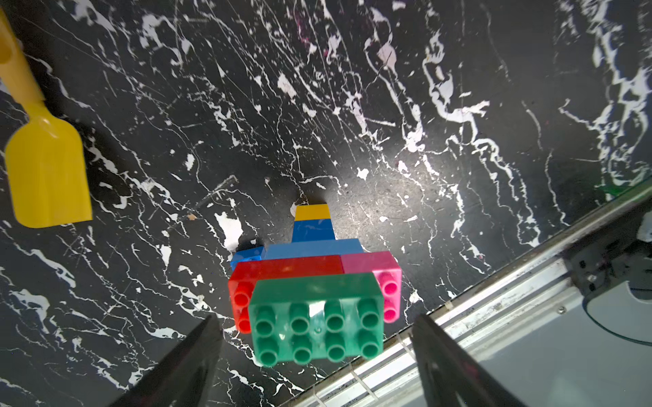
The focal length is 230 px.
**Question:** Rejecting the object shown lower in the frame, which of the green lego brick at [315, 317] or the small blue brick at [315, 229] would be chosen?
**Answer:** the small blue brick

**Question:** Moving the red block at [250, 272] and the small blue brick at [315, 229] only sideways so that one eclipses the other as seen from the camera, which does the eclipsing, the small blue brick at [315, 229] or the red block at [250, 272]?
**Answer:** the red block

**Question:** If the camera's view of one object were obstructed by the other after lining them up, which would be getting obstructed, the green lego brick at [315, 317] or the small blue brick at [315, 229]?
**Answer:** the small blue brick

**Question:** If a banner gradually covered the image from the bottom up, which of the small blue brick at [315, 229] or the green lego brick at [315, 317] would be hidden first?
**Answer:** the green lego brick

